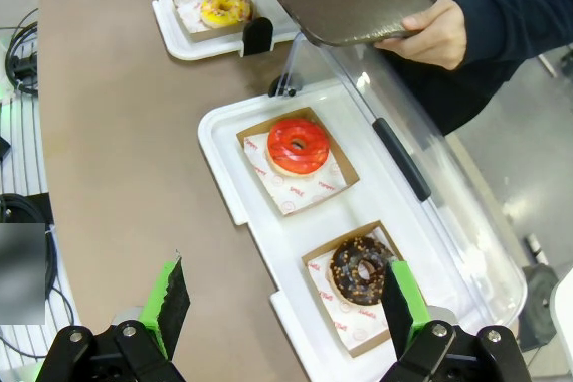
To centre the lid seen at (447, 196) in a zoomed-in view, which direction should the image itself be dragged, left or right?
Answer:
left
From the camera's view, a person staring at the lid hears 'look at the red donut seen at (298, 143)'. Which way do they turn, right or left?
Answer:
left
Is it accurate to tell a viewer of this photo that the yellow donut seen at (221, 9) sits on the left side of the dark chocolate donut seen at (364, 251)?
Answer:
yes
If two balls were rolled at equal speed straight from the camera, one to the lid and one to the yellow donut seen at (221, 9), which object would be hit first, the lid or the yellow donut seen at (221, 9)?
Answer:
the lid
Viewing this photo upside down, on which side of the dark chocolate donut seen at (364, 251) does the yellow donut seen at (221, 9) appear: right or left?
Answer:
right
